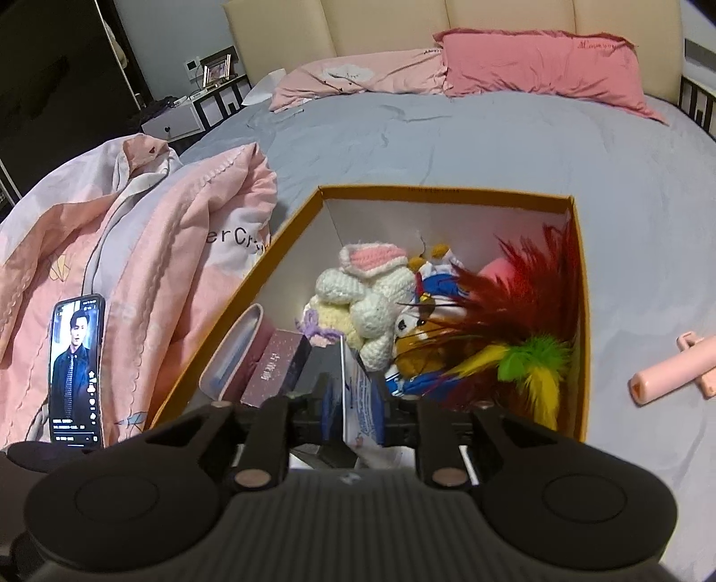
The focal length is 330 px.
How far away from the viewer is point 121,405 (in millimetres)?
240

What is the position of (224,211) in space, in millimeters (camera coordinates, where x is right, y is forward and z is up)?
(-158, 375, 111)

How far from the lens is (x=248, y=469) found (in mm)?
57

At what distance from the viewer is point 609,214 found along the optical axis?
338 millimetres

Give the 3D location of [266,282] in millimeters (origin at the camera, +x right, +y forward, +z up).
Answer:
(-65, 243, 15)

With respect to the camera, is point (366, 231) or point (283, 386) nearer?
point (283, 386)

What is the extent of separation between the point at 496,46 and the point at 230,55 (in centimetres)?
122.6

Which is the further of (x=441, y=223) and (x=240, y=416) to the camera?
(x=441, y=223)

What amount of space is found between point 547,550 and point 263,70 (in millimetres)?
1643

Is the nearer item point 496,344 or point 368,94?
point 496,344

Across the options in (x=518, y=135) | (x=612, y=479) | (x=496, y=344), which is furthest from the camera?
(x=518, y=135)

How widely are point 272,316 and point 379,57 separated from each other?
1104 mm

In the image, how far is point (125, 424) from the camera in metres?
0.234

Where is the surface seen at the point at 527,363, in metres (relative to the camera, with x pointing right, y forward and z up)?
(0.091, 0.156, -0.032)

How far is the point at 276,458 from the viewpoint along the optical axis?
0.200 feet

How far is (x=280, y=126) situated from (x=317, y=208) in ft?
2.333

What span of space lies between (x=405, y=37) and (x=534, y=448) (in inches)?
52.51

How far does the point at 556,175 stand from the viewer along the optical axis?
0.416 metres

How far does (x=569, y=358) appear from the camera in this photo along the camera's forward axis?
14.9cm

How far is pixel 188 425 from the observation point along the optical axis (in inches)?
2.91

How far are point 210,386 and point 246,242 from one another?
0.227 m

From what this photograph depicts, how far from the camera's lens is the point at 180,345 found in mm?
305

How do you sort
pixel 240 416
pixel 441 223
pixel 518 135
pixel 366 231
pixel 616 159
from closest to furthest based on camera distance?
pixel 240 416
pixel 441 223
pixel 366 231
pixel 616 159
pixel 518 135
